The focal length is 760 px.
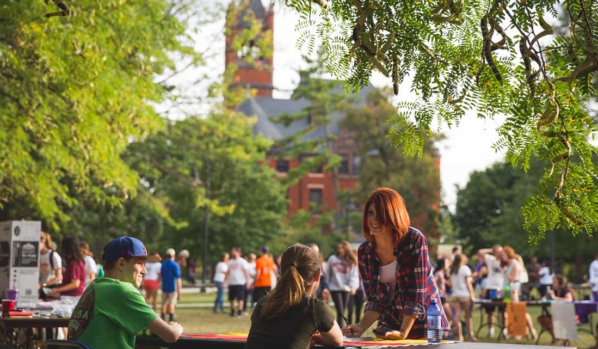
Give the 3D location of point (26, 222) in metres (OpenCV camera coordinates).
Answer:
(-4.17, 0.73, 11.76)

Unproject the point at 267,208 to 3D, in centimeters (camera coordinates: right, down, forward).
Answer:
(-258, 285, 6361)

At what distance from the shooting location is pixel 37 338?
38.3 ft

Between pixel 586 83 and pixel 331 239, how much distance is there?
5683 centimetres

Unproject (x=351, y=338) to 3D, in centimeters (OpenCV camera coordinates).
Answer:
(34, 107, 495)

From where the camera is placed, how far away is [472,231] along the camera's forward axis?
7128 cm

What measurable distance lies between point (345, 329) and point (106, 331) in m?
1.60

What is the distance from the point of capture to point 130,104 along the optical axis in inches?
521

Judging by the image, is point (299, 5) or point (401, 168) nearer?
point (299, 5)

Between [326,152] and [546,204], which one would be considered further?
[326,152]

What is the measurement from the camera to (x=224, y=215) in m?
59.2

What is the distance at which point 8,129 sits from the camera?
12738mm

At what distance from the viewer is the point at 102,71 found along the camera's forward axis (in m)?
12.3

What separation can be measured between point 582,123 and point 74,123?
31.9 ft

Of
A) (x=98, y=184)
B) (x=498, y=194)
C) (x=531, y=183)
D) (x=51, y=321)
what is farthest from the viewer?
(x=498, y=194)

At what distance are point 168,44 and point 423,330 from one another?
11.6 meters

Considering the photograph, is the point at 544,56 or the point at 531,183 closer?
the point at 544,56

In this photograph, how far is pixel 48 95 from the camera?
1224 centimetres

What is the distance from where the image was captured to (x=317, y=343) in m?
4.41

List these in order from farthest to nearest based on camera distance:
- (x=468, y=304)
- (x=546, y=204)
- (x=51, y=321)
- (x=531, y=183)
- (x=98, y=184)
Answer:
(x=531, y=183)
(x=98, y=184)
(x=468, y=304)
(x=51, y=321)
(x=546, y=204)

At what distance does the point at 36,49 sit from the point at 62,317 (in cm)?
505

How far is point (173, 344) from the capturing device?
500 centimetres

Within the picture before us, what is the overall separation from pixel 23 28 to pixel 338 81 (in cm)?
743
